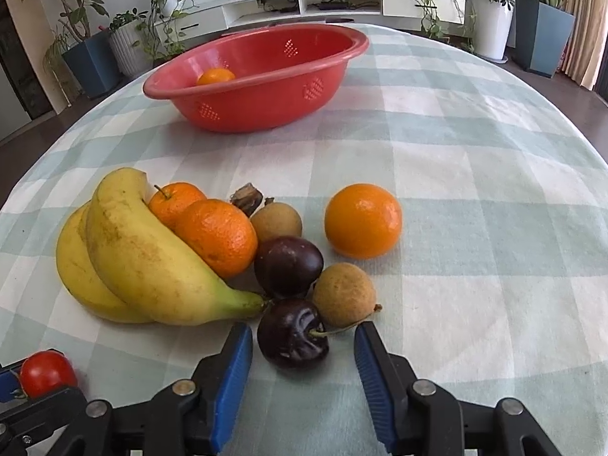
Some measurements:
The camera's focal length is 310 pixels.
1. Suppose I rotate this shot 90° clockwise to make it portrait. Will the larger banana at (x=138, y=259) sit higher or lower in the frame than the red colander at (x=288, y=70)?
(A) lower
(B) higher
(B) higher
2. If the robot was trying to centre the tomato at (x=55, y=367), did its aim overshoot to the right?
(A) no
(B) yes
(B) yes
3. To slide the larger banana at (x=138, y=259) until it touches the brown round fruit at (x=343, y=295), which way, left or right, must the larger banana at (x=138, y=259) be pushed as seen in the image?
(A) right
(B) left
(A) right
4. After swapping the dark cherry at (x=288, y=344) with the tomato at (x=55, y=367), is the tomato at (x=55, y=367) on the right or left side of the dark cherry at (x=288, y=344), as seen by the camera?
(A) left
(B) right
(B) right
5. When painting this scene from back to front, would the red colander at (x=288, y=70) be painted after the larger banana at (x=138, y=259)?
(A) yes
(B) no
(B) no
